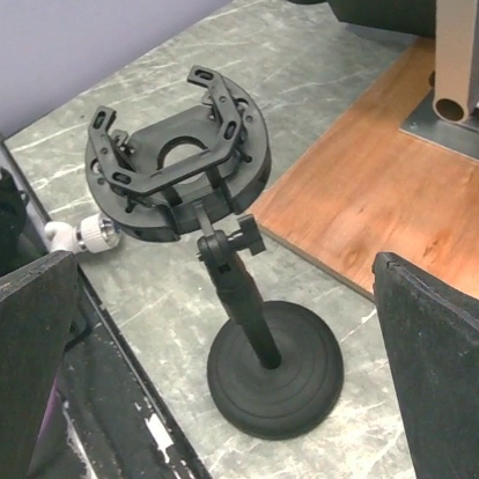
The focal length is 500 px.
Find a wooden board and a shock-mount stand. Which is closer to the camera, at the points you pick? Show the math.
Wooden board: at (381, 192), depth ≈ 47.7 cm
Shock-mount stand: at (274, 369), depth ≈ 39.2 cm
Comparison: 39.2 < 47.7
Closer to the camera: shock-mount stand
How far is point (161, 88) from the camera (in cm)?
67.6
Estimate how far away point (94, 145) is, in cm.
27.6
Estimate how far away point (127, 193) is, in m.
0.271
